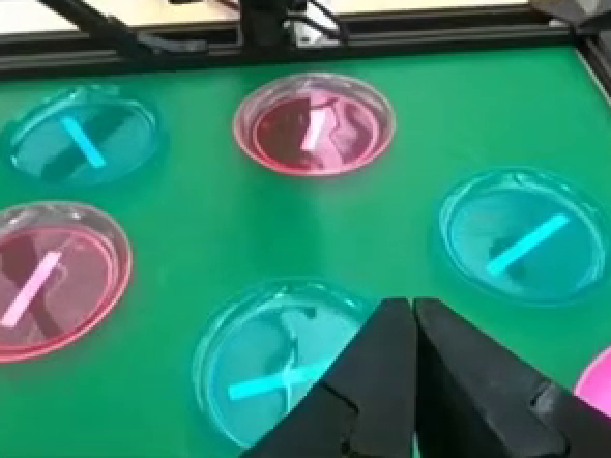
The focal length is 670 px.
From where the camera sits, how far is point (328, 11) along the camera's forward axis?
2.486ft

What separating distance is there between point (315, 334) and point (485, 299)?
0.443ft

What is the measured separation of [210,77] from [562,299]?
0.433 meters

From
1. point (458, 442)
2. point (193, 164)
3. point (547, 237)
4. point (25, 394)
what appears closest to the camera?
point (458, 442)

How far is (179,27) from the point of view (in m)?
0.772

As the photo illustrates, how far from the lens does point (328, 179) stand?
2.028 feet

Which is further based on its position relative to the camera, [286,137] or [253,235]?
[286,137]

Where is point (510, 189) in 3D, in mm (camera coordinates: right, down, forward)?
(185, -36, 597)

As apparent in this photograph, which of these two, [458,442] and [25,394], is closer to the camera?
[458,442]

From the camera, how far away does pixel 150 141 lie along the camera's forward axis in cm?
66.0

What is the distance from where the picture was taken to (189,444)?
1.475 ft

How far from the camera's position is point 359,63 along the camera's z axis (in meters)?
0.742

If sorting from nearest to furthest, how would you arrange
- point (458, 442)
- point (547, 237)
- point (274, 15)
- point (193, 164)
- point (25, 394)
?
point (458, 442)
point (25, 394)
point (547, 237)
point (193, 164)
point (274, 15)

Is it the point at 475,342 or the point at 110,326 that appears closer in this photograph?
the point at 475,342

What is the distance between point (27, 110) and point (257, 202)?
268 mm

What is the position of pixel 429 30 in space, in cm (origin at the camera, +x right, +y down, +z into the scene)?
(14.5, -23.1, 76.8)

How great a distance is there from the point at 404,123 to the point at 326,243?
17.7 cm

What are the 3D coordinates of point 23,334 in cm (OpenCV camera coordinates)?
(-20.7, 7.7, 51.1)

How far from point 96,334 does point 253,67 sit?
36.1cm

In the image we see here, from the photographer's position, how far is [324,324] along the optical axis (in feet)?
1.676

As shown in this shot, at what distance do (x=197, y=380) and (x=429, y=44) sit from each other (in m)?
0.467

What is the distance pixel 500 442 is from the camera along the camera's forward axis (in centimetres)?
6.3

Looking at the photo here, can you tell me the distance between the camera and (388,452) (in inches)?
2.38
